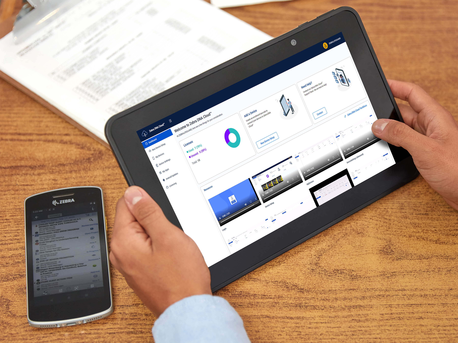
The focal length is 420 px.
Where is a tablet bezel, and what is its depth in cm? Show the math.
Location: (238, 73)
Endpoints: (126, 178), (391, 96)
Span in the image = √((391 - 126)² + (178 - 96)²) = 277 px
True span ≈ 26.3 cm
Distance = focal length · true span / span in the image = 420 · 26.3 / 277 = 39.9 cm
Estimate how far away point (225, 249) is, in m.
0.39
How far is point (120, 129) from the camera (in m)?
0.37
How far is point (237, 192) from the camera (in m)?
0.39
